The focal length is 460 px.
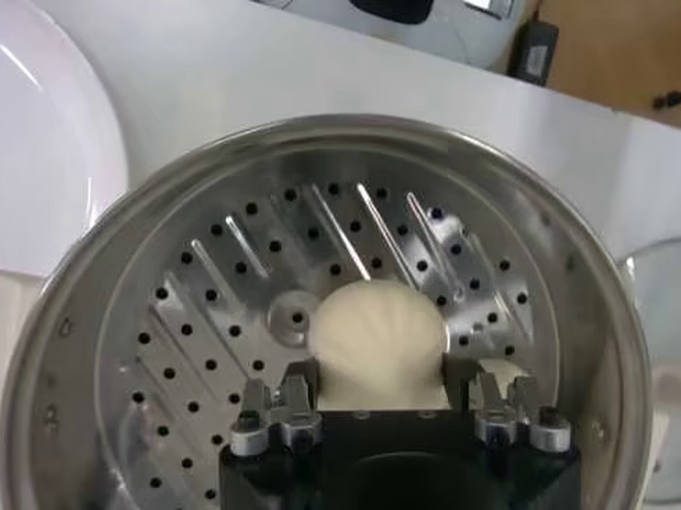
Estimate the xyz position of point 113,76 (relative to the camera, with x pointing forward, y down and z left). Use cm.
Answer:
(38.0, -14.4, 18.4)

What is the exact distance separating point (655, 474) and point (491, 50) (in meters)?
0.786

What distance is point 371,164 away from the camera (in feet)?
0.843

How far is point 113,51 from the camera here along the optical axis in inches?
14.88

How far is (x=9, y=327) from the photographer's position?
0.201 metres

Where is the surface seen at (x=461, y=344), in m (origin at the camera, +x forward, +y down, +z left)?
(0.280, 0.055, -0.075)

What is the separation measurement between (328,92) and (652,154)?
320mm

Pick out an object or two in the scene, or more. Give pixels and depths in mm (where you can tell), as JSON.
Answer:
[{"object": "perforated tray", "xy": [221, 291], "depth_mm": 263}, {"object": "bun", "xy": [377, 340]}]

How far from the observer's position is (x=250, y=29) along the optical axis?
386 millimetres

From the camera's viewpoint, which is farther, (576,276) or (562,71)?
(562,71)

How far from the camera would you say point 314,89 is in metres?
0.396

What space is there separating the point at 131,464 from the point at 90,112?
26.0 cm

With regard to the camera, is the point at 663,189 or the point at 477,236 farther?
the point at 663,189

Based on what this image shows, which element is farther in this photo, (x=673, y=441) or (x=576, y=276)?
(x=673, y=441)

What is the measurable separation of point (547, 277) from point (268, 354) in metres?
0.171

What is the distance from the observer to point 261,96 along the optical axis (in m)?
0.393

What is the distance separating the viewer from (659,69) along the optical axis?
118.4 cm

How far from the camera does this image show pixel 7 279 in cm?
20.9
